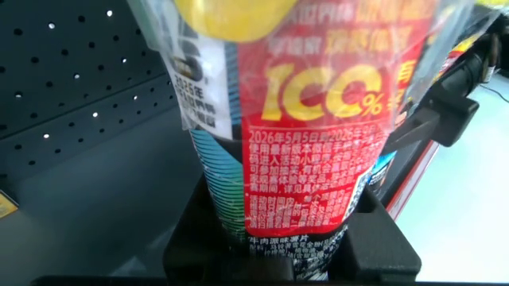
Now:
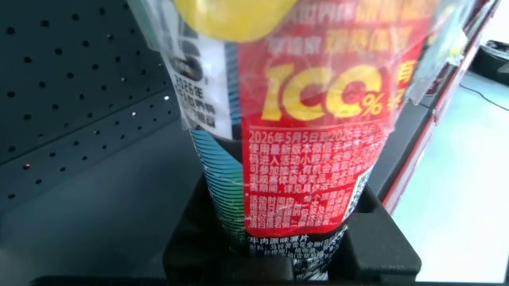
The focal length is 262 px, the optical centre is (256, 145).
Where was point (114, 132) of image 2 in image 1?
[112, 115]
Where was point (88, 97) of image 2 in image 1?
[85, 76]
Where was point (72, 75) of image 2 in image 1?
[67, 52]
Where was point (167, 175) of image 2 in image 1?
[165, 161]
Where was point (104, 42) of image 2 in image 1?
[101, 19]
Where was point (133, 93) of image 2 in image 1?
[132, 75]
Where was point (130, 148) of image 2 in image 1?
[129, 133]
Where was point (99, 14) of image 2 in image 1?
out of view
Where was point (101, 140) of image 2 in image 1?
[98, 122]
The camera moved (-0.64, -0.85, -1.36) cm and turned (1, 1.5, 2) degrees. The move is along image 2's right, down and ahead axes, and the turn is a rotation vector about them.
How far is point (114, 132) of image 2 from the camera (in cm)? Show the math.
Match in image 1: (112, 115)
Lens distortion: small
Corrected for the turn = (112, 115) rotated by (-1, -1.5, -2) degrees = (102, 124)
Shift in x = 102 - 114 = -12 px
Pixels from centre = 102 - 256 = -154 px
Depth = (focal length * move right - pixels from centre * move ahead) / shift = (262 * (-0.64) - (-154) * (-1.36)) / (-12) = (-167.68 - 209.44) / (-12) = -377.12 / (-12) = 31.4 cm
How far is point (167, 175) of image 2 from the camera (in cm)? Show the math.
Match in image 1: (165, 161)
Lens distortion: small
Corrected for the turn = (165, 161) rotated by (-1, -1.5, -2) degrees = (158, 169)
Shift in x = 158 - 167 = -9 px, too small to triangulate
Depth: about 32.5 cm
